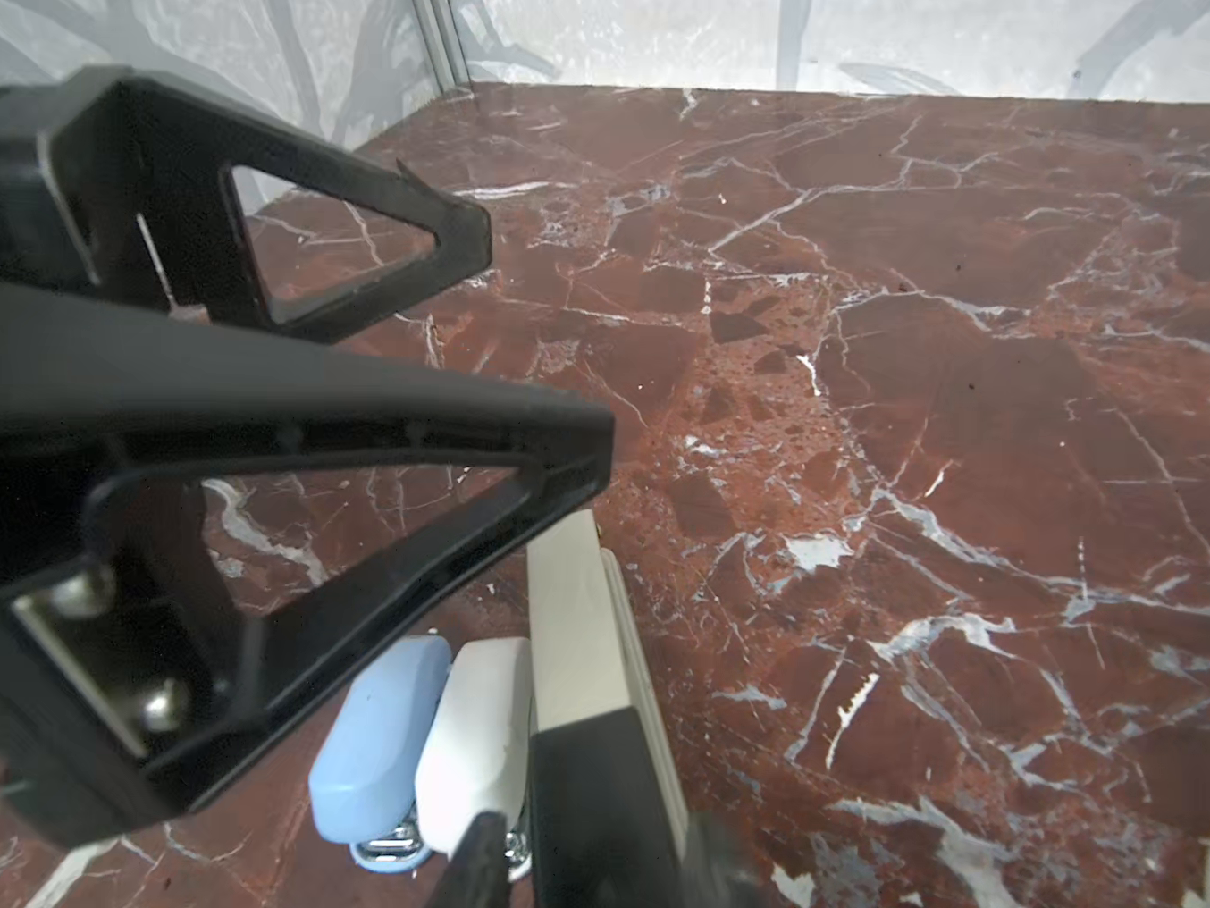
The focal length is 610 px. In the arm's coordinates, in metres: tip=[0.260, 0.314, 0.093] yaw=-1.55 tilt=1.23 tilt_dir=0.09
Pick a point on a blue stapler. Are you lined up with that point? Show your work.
Blue stapler: at (379, 743)
Where the gripper would land, going straight down: (581, 839)
Gap right in the picture ≈ -0.065 m
Gap up in the picture ≈ 0.038 m
Picture right, in the arm's axes = (cos(yaw), sin(yaw)) = (cos(-1.55), sin(-1.55)) = (0.021, -1.000)
Picture up, in the arm's axes = (-sin(yaw), cos(yaw)) = (1.000, 0.021)
Move = gap right × picture right + gap up × picture up = -0.065 × (0.021, -1.000) + 0.038 × (1.000, 0.021) = (0.037, 0.066) m
Goal = tip + move = (0.260, 0.314) + (0.037, 0.066) = (0.297, 0.380) m
Distance to move = √(0.037² + 0.066²) = 0.076 m
Lined up (within 0.02 m)? 0.076 ≥ 0.02, so no
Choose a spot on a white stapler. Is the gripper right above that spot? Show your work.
White stapler: at (477, 725)
Where the gripper would land, going straight down: (581, 839)
Gap right in the picture ≈ -0.038 m
Gap up in the picture ≈ 0.041 m
Picture right, in the arm's axes = (cos(yaw), sin(yaw)) = (cos(-1.55), sin(-1.55)) = (0.021, -1.000)
Picture up, in the arm's axes = (-sin(yaw), cos(yaw)) = (1.000, 0.021)
Move = gap right × picture right + gap up × picture up = -0.038 × (0.021, -1.000) + 0.041 × (1.000, 0.021) = (0.040, 0.039) m
Goal = tip + move = (0.260, 0.314) + (0.040, 0.039) = (0.300, 0.353) m
Distance to move = √(0.040² + 0.039²) = 0.056 m
Lined up (within 0.02 m)? 0.056 ≥ 0.02, so no
